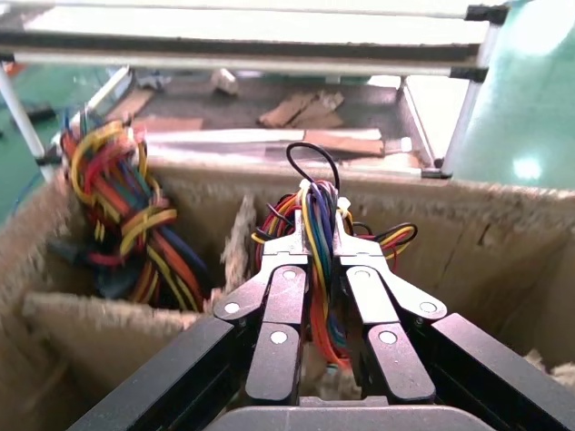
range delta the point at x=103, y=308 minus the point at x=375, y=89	-1382 millimetres
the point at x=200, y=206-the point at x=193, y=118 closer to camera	the point at x=200, y=206
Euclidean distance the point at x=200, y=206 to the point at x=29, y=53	898 millimetres
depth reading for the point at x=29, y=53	877 millimetres
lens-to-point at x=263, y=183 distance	226 millimetres
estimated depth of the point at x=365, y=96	1520 millimetres
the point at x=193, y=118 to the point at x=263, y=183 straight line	1218 millimetres
